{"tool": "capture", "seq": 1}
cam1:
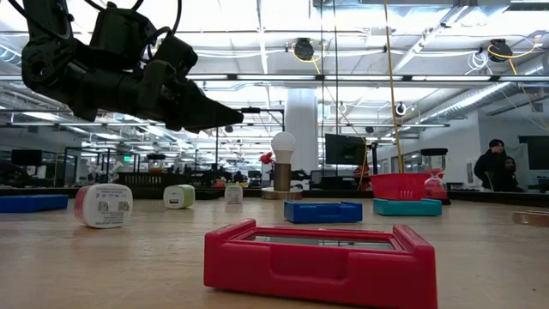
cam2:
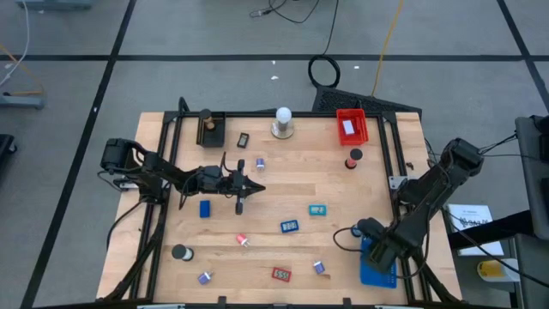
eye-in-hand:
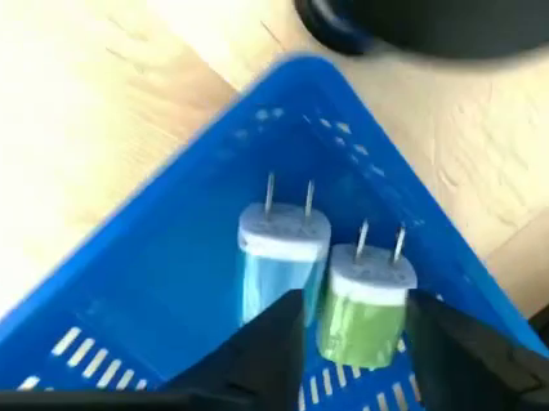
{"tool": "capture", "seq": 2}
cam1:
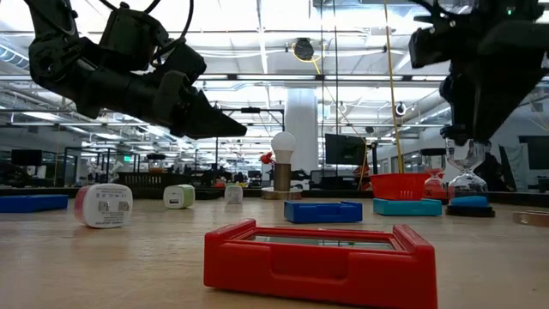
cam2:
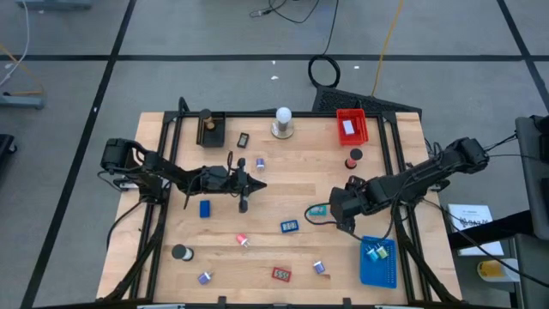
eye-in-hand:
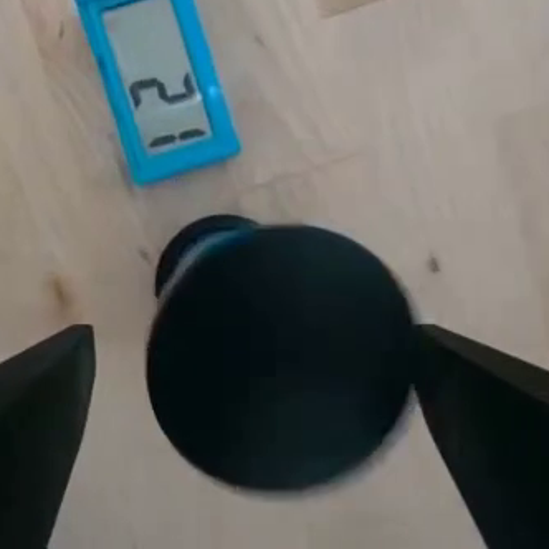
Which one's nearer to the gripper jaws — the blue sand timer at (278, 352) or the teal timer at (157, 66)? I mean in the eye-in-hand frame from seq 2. blue sand timer
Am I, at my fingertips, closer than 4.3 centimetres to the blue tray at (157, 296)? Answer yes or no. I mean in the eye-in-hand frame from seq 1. no
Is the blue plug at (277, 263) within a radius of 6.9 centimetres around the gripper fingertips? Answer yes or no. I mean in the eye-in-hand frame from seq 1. yes
